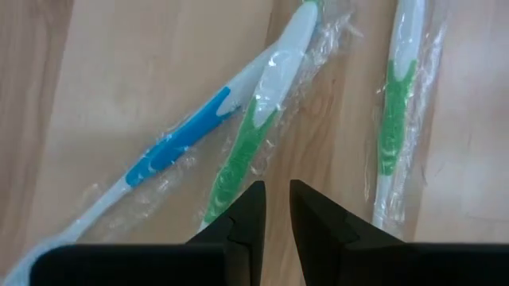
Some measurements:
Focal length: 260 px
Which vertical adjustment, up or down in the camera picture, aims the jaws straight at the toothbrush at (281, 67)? Up.
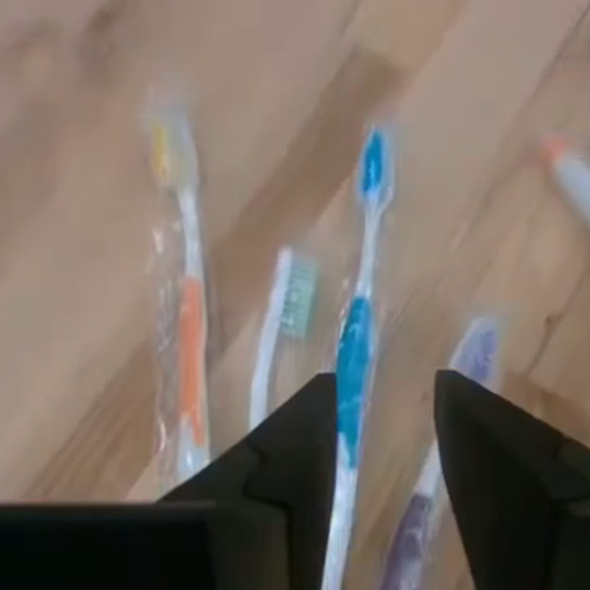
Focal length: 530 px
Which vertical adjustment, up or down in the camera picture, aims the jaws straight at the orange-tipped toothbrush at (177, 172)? Up.
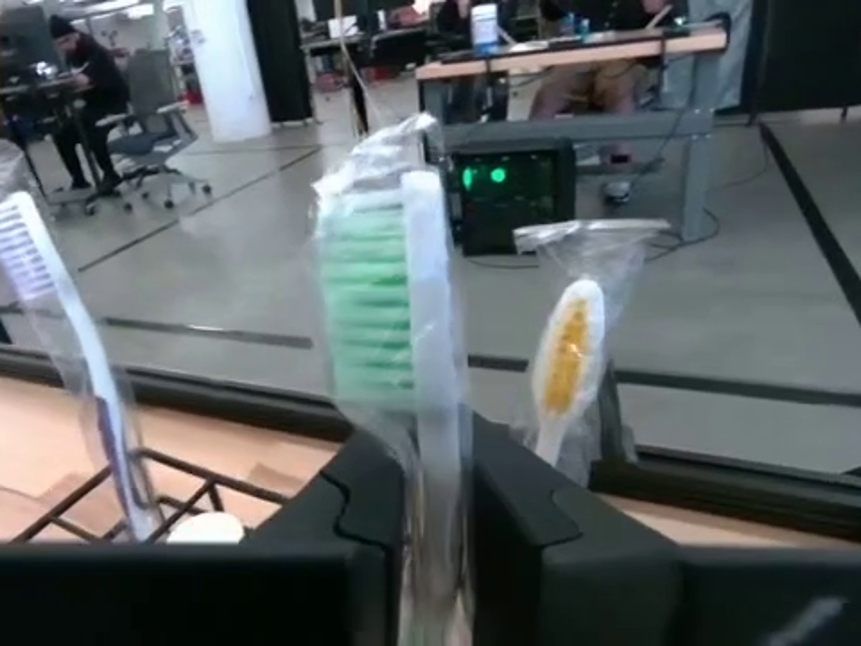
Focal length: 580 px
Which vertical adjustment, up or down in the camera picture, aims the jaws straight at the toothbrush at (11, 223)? Up.
